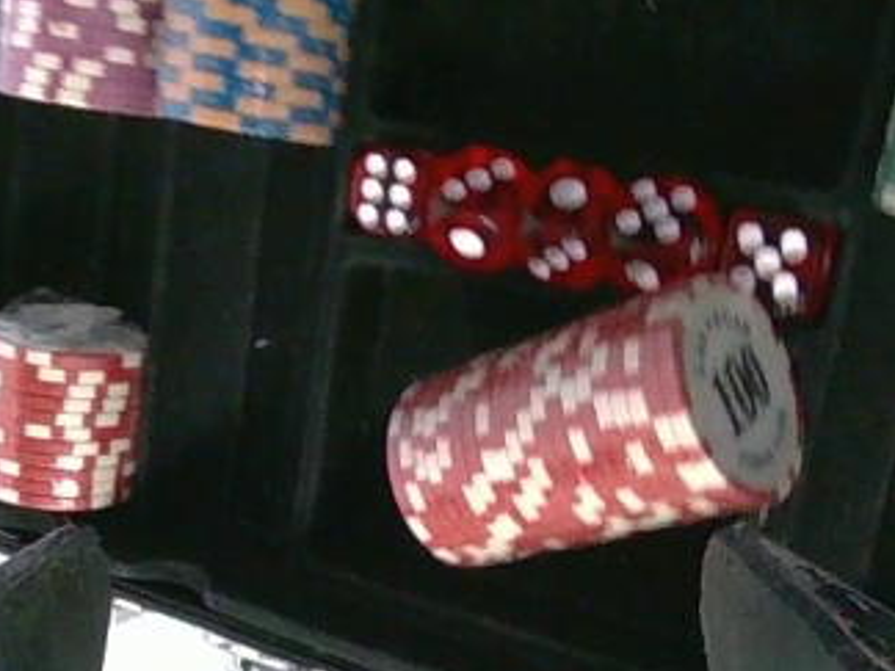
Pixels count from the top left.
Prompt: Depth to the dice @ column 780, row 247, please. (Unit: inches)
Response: approximately 8 inches

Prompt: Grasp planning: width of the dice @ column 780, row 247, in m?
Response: approximately 0.02 metres

